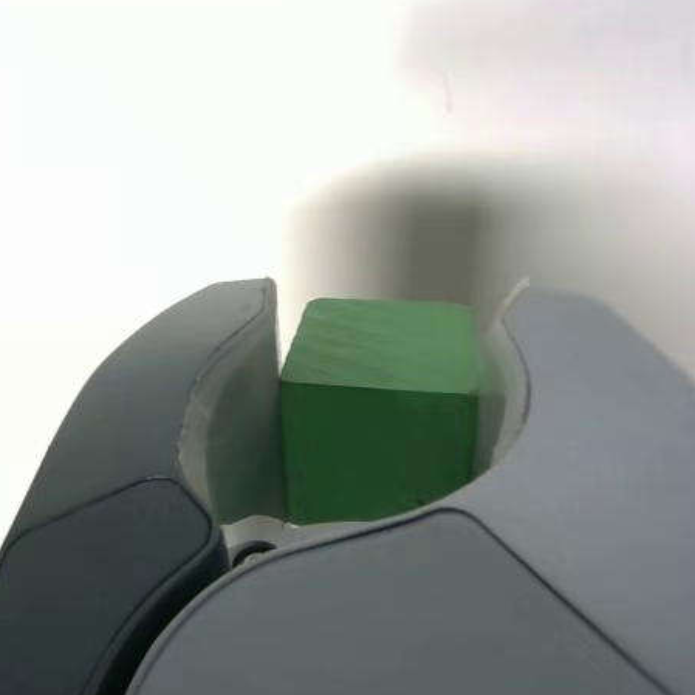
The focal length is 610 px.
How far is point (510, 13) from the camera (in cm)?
18.8
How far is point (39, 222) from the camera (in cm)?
26.1
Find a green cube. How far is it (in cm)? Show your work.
Pixel: (410, 448)
Opposite edges: (280, 410), (475, 410)
Size in pixels = 475 - 280 = 195 px
Actual size ~ 3.6 cm
Depth = focal length * actual size / size in pixels = 610 * 3.6 / 195 = 11.3 cm
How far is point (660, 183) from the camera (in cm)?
20.6
